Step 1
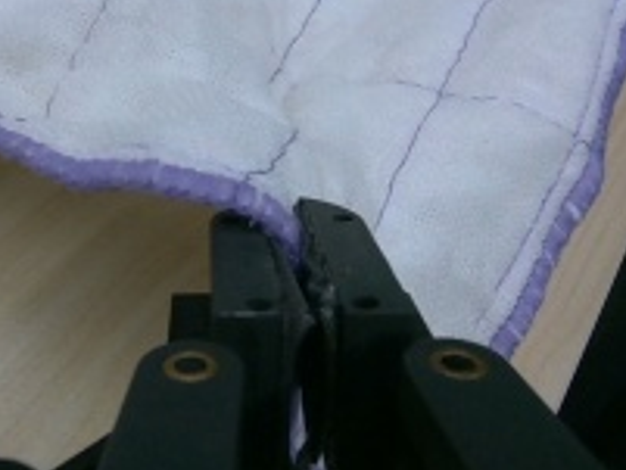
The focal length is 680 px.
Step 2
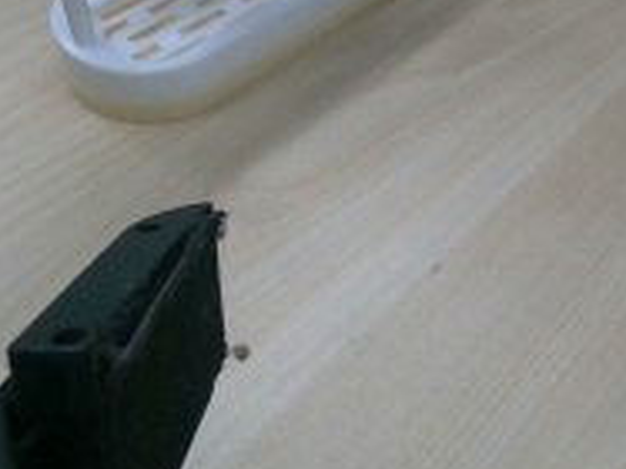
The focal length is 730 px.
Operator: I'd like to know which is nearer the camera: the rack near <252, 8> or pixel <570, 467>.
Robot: pixel <570, 467>
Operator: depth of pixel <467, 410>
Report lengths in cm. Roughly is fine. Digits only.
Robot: 20
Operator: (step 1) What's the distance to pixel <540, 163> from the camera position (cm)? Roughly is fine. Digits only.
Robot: 15
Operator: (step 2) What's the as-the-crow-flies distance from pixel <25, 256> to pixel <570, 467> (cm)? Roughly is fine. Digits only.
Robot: 17
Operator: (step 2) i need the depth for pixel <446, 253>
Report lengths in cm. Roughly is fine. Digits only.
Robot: 24
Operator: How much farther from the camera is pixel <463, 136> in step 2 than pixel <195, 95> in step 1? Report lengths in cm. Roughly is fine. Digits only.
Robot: 14
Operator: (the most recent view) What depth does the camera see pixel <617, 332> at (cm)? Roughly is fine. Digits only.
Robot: 22
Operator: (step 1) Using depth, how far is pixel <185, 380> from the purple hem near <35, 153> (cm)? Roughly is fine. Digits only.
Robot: 5
